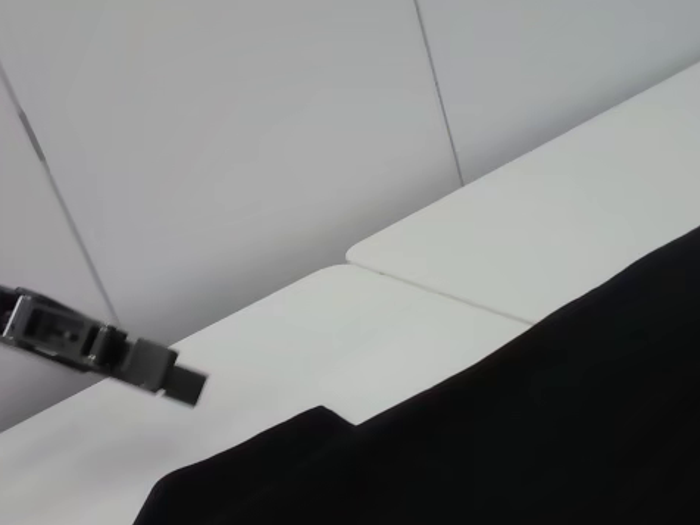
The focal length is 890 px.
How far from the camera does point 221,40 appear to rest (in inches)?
31.84

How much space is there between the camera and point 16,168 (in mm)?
756

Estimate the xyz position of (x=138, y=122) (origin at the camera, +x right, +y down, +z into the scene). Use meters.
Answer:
(-0.187, -0.124, 0.792)

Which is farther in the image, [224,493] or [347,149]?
[347,149]

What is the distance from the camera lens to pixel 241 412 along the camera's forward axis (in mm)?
633

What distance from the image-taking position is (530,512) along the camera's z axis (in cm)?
44.2

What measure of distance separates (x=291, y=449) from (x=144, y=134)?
0.360 meters

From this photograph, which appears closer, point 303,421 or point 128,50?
point 303,421

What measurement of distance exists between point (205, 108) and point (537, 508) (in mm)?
508

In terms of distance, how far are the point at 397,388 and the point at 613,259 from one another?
0.203 meters

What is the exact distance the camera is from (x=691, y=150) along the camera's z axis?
2.715 ft

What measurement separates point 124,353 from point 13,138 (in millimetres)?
320

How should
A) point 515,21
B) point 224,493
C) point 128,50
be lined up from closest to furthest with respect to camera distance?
point 224,493 → point 128,50 → point 515,21

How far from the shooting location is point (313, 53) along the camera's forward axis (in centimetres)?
85.3

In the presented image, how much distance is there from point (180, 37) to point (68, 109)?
0.117 metres

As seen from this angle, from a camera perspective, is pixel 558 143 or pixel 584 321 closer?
pixel 584 321

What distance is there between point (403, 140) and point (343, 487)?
1.613ft

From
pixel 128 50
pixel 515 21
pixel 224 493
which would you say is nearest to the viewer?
pixel 224 493

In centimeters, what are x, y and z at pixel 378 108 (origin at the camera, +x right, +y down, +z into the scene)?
(2.9, -15.6, 89.9)

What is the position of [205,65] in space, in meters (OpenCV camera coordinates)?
(-0.131, -0.178, 0.807)

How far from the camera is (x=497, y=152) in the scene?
3.222ft

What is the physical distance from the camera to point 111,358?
509 mm

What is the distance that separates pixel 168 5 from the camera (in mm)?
780
